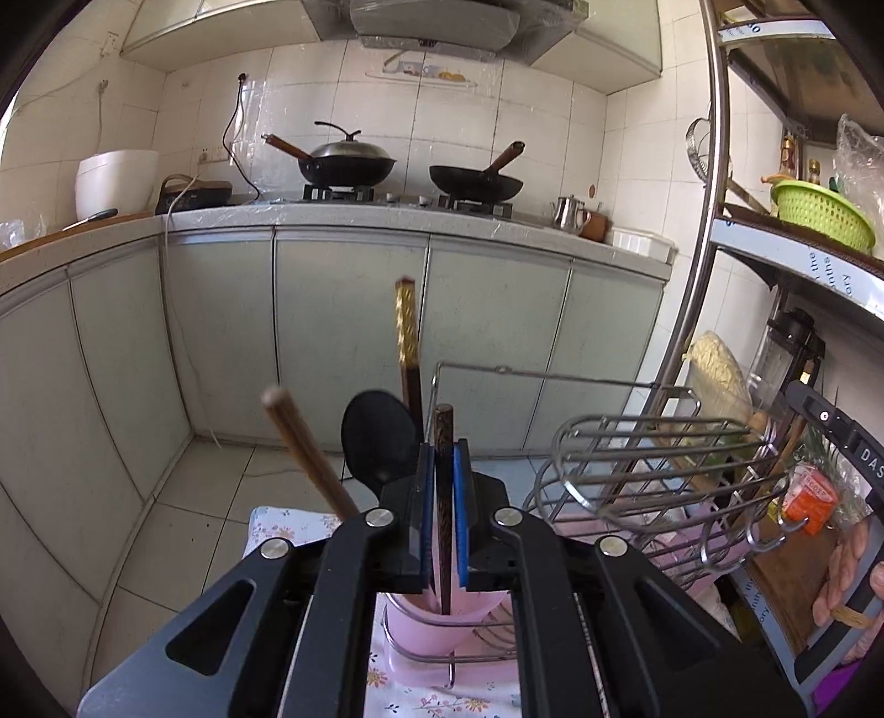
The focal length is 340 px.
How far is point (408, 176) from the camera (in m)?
1.205
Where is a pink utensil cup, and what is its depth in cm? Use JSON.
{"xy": [436, 624], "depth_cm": 12.0}
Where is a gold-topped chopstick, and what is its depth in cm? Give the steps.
Position in the image: (407, 337)
Endpoints: (404, 276), (412, 417)
Size in the image = √((412 − 404)² + (417 − 276)²) = 141 px
Physical size ≈ 5.7 cm
Depth = focal length × physical size / size in the image = 340 × 5.7 / 141 = 13.7 cm
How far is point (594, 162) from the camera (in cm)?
123.9
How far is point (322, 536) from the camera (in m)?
0.298
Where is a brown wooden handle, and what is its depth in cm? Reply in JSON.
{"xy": [310, 452], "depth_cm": 8.1}
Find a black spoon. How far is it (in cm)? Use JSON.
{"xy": [379, 442], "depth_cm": 12.8}
